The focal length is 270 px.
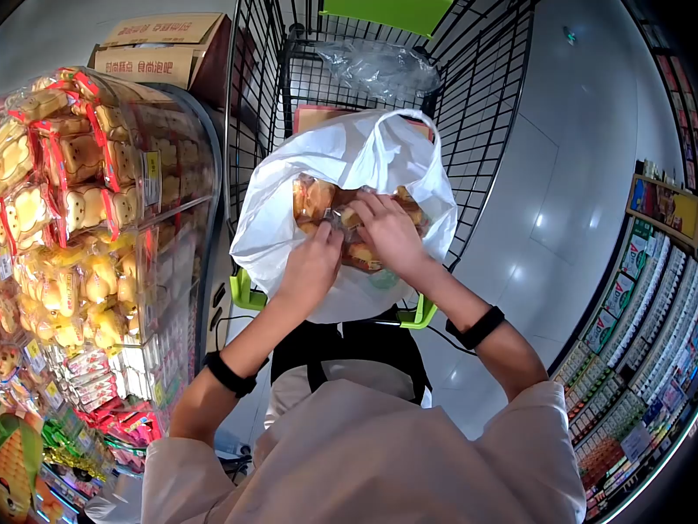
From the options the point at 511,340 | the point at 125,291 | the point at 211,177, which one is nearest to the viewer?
the point at 511,340

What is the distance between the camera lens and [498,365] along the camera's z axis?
0.270m

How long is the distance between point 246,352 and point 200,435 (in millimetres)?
127

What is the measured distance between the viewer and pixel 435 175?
330 mm

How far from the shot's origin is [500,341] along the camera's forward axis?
0.270 meters

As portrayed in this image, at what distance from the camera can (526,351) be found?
0.256 metres

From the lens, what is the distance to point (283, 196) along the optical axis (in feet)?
1.394

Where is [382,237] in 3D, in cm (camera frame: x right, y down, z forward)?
(4.3, -3.2, 34.6)

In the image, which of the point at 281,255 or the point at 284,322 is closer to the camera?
the point at 284,322

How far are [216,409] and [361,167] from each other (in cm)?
35.5

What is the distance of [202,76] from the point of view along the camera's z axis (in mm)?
503

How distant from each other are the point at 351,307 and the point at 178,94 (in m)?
0.613

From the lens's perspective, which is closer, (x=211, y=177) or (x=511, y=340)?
(x=511, y=340)

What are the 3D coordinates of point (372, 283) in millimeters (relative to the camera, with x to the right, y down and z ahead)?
(41, 36, 458)

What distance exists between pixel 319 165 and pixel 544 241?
1.752 meters

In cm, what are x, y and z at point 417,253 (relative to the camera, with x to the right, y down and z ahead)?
(8.8, -1.1, 33.8)

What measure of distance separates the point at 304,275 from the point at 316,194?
184mm

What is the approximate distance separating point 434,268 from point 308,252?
0.531 ft

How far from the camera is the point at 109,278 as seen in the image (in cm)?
27.5

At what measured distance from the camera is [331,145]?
364mm

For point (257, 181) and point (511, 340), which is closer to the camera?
point (511, 340)

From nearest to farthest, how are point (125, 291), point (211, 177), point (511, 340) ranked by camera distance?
point (511, 340), point (125, 291), point (211, 177)

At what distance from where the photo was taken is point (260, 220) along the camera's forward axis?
1.303 feet
